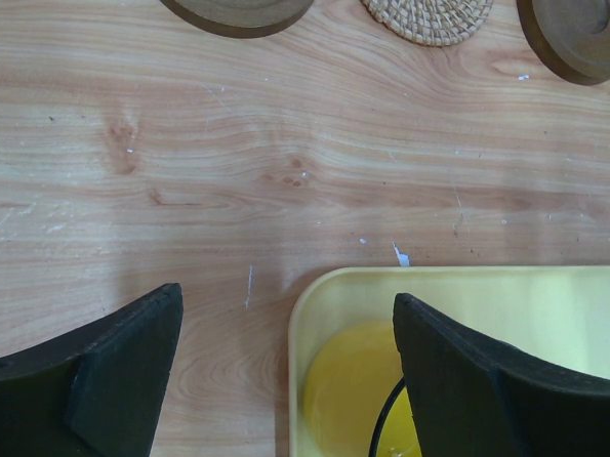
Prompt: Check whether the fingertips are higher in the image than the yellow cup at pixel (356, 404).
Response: Yes.

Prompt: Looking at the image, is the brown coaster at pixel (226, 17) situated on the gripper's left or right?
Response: Left.

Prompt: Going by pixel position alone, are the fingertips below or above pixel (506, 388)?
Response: Above.

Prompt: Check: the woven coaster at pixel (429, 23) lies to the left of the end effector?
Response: No.

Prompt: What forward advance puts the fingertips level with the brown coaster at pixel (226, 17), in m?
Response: About 0.145 m.

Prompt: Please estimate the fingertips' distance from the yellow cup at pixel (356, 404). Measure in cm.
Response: About 5.5 cm.

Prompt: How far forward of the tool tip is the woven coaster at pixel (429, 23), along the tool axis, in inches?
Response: About 7.4 in.

